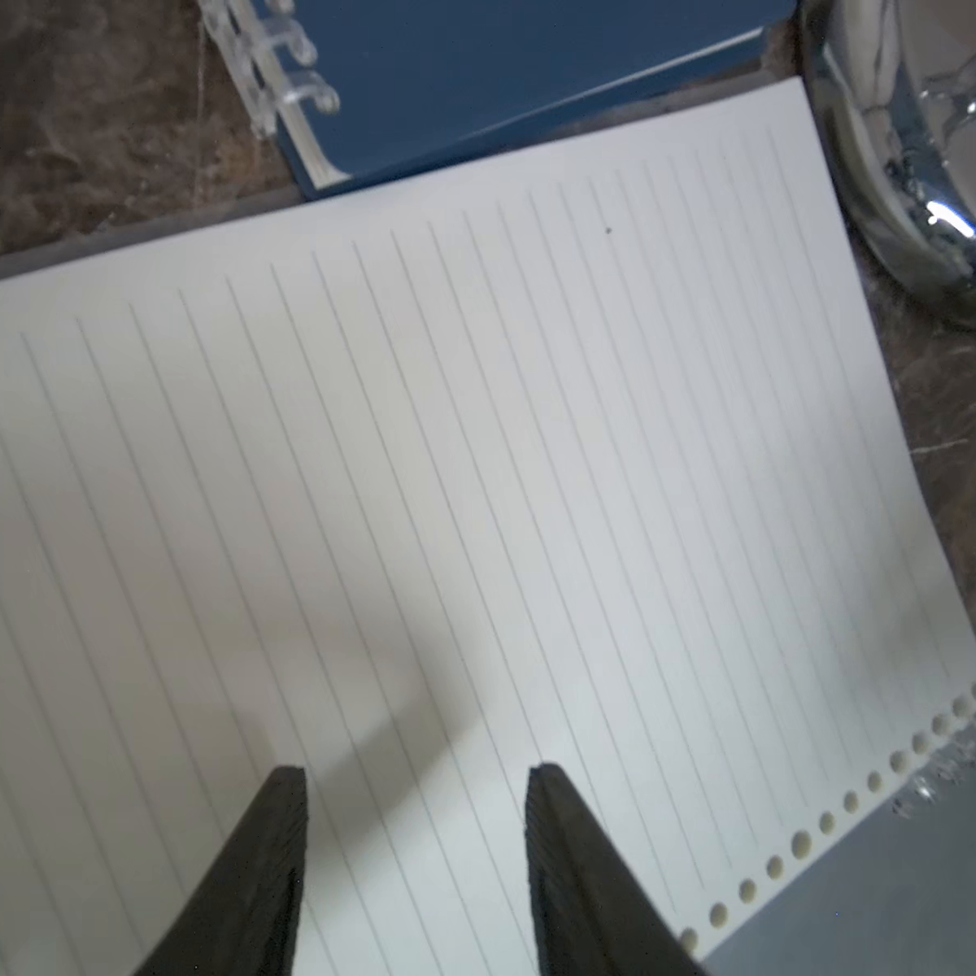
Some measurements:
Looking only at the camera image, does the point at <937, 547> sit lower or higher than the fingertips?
higher

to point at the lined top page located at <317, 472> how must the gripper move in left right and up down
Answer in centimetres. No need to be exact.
left: 2 centimetres; up: 4 centimetres

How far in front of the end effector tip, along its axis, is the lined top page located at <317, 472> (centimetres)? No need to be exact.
~4 centimetres

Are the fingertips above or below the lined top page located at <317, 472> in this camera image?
below

